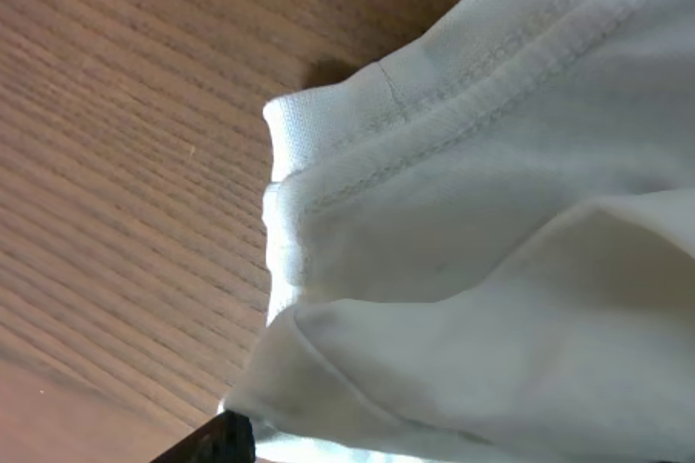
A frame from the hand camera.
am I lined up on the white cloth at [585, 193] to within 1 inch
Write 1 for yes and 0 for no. 0
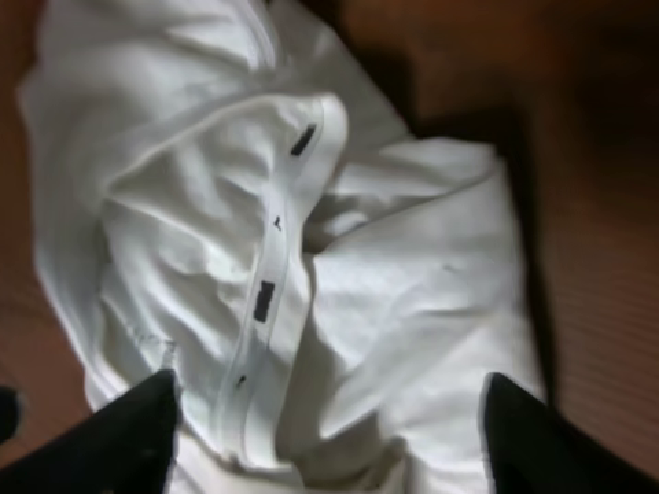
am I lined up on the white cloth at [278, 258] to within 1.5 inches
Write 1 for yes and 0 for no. 1
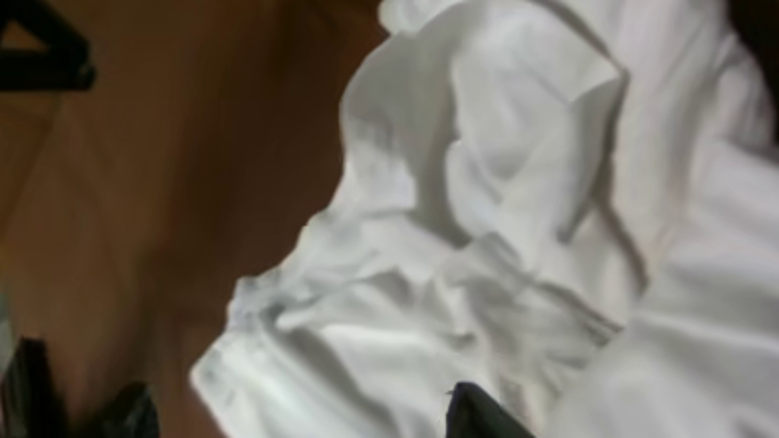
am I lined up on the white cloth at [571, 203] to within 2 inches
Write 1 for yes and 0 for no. 0
